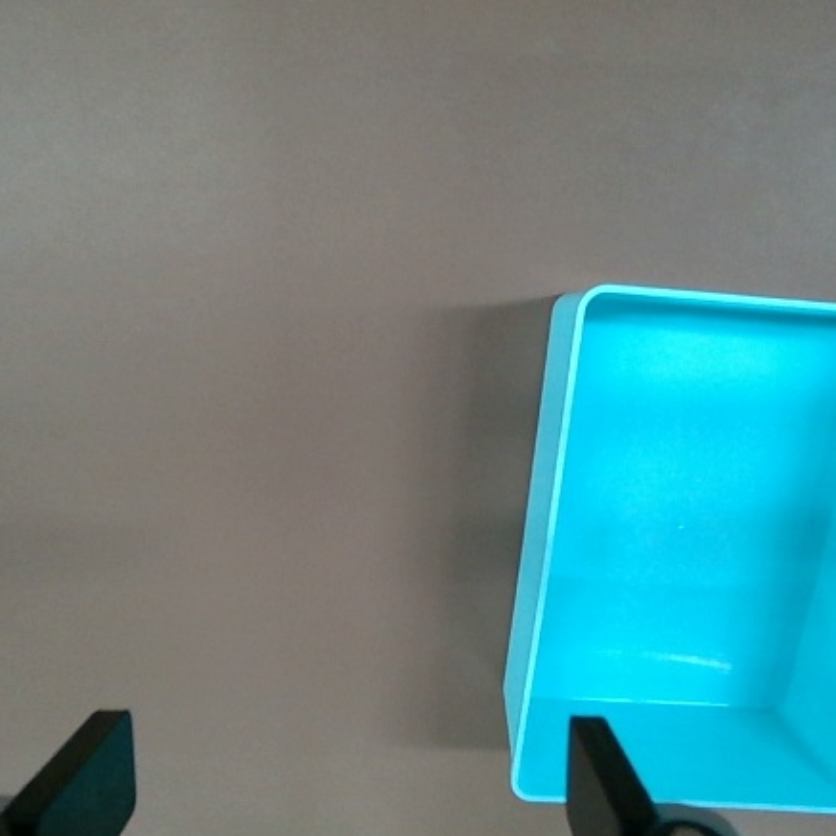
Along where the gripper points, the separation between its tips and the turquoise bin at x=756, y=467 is 355 mm.
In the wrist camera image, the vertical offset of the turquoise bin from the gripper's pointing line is 15 mm up.
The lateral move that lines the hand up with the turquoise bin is 260 mm right.
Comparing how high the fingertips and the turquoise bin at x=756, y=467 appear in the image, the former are lower.
